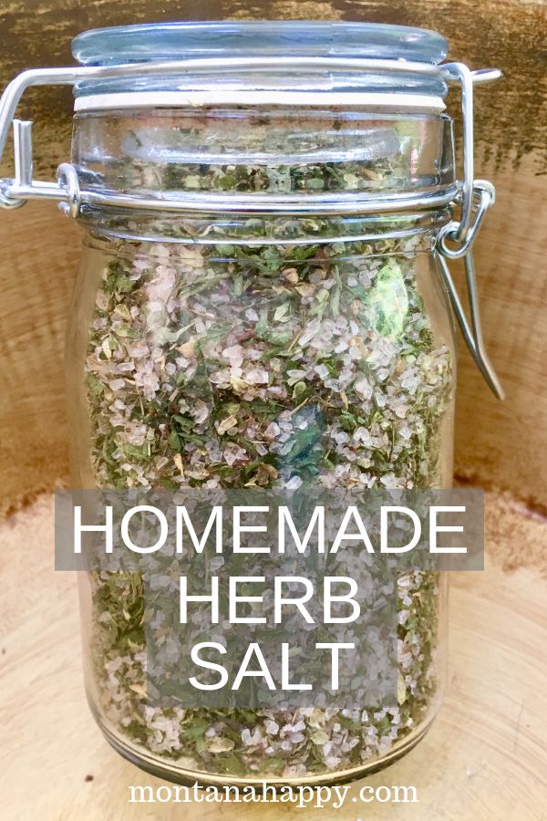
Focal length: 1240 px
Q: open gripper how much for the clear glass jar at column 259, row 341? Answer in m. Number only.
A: 0.083
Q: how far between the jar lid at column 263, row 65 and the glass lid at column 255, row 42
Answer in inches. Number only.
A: 0.2
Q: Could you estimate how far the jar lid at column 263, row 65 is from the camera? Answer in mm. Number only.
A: 255
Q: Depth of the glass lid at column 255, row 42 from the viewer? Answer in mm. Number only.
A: 257
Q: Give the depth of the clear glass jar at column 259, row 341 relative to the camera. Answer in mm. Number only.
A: 268
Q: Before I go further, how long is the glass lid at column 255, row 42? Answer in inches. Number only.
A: 3.1
